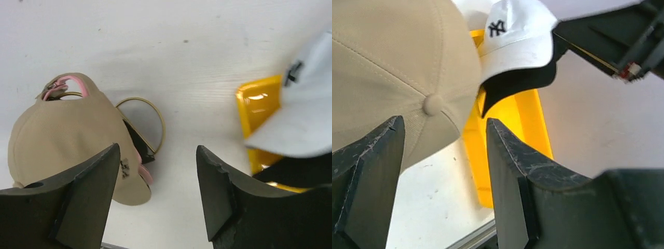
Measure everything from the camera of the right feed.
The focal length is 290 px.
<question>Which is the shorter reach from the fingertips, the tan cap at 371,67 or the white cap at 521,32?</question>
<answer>The tan cap sits closer.</answer>
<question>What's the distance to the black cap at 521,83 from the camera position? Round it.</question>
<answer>19 in, roughly.</answer>
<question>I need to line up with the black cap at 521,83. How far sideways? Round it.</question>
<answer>4 in right, roughly.</answer>
